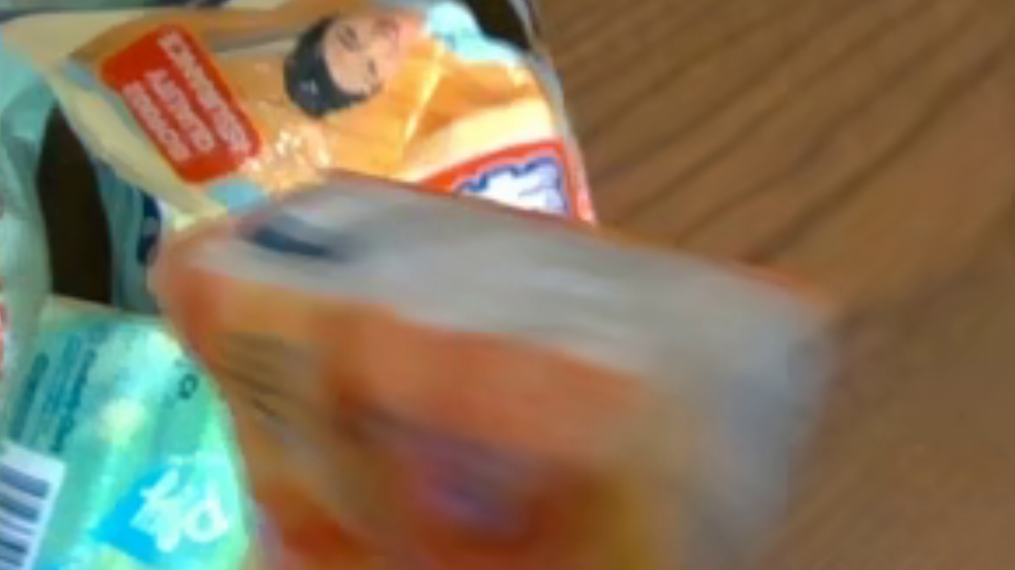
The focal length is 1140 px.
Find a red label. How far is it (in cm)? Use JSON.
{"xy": [162, 75], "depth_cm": 19.7}
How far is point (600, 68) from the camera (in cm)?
29.8
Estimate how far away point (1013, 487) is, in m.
0.339
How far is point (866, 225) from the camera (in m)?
0.328
